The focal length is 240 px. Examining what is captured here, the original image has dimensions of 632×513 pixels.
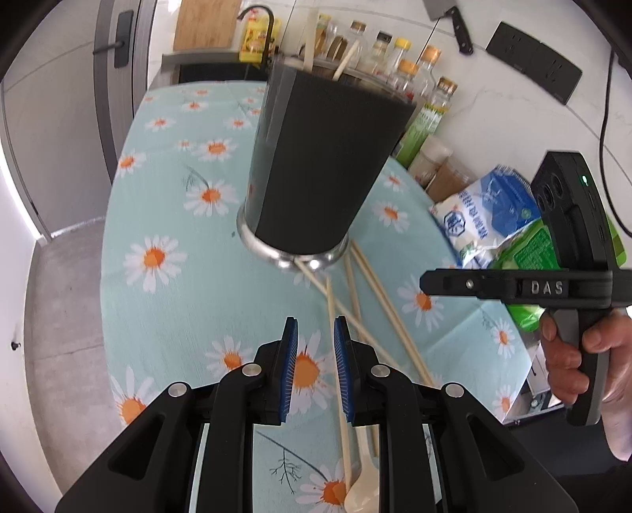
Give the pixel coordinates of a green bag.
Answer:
(529,253)

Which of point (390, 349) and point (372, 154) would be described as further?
point (390, 349)

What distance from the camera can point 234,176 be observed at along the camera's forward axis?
10.80 inches

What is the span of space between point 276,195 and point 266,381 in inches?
5.19

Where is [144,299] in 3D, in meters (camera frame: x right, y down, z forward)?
(-0.141, 0.029, 0.161)

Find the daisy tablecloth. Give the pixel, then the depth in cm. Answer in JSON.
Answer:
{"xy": [178, 221], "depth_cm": 21.3}

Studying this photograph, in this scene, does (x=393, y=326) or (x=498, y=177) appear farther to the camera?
(x=498, y=177)

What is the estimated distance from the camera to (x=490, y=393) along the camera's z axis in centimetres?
20.2

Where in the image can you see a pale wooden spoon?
[362,489]

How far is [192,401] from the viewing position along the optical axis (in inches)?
2.47

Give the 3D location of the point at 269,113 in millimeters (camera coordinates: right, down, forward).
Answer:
(-31, -98, 134)

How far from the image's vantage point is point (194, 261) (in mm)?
196

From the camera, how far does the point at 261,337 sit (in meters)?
0.179

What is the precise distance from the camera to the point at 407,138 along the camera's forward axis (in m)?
0.392

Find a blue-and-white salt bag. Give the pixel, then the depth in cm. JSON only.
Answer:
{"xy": [482, 213], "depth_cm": 30.4}

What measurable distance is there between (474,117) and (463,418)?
1.532 ft

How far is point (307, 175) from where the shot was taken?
153 millimetres

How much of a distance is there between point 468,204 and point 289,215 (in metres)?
0.282

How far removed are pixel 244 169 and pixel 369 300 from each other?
0.221m

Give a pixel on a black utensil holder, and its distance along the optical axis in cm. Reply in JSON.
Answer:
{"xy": [320, 166], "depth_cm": 14.6}

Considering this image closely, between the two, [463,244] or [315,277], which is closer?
[315,277]

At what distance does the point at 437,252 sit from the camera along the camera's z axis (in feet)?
1.006
